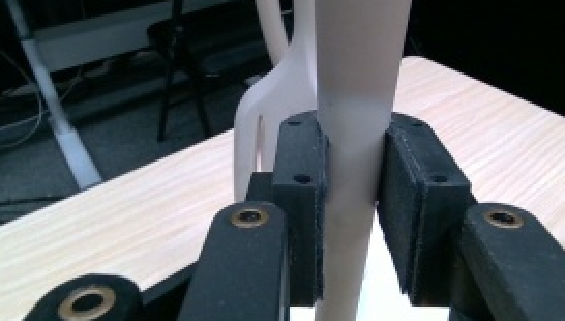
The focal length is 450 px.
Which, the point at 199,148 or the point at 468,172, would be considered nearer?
the point at 468,172

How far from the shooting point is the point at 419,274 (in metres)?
0.08

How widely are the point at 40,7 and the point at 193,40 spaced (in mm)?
745

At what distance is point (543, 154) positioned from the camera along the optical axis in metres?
0.49

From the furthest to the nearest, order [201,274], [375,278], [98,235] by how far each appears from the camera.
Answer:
1. [98,235]
2. [375,278]
3. [201,274]

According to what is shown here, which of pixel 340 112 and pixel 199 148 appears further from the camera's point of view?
pixel 199 148

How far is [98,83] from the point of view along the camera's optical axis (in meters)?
2.05

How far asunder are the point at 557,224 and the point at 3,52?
1.87 metres

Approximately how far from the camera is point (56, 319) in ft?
0.20

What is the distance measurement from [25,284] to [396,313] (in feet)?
1.00

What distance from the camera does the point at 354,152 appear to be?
0.318 ft

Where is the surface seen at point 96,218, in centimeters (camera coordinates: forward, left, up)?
(45.5, 18.0, -5.6)

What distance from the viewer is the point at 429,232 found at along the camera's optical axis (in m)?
0.08

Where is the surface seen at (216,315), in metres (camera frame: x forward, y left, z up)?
(0.056, 0.008, -0.019)

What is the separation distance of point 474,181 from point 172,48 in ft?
3.11

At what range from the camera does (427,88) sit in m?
0.62

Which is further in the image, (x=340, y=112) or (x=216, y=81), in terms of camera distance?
(x=216, y=81)

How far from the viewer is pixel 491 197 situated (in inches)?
17.22

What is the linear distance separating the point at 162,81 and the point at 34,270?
1719 millimetres

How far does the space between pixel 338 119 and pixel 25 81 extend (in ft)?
6.84

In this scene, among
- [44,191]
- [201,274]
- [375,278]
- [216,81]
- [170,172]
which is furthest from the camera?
[44,191]

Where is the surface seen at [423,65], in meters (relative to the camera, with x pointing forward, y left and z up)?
(0.678, -0.219, 0.148)

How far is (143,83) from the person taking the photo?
2036 mm
